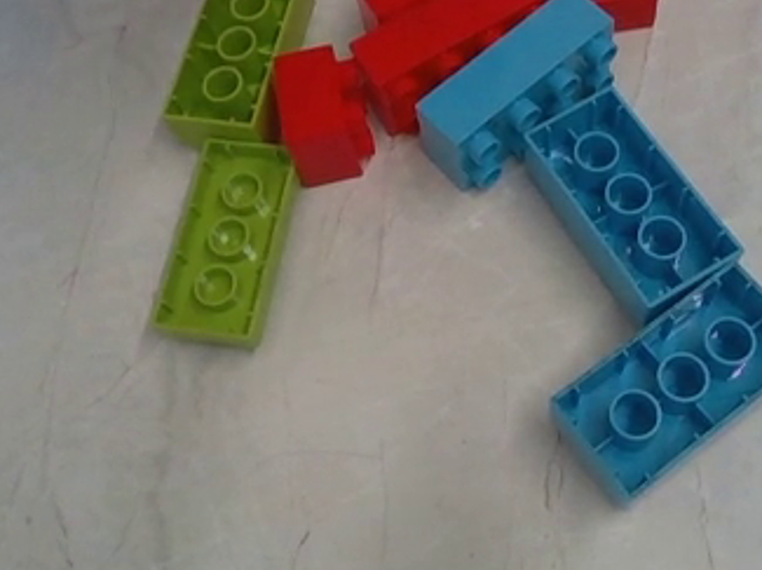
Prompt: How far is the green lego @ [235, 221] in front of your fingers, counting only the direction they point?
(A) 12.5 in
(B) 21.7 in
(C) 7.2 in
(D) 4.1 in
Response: (C)

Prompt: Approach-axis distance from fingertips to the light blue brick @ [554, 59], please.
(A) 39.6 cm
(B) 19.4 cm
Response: (B)

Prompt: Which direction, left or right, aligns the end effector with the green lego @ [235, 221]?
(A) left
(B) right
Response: (A)

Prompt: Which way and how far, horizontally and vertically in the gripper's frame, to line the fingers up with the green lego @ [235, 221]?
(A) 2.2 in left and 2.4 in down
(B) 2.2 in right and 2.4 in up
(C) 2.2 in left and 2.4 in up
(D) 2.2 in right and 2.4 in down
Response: (A)

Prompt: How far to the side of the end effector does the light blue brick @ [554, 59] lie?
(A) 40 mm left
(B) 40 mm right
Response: (B)

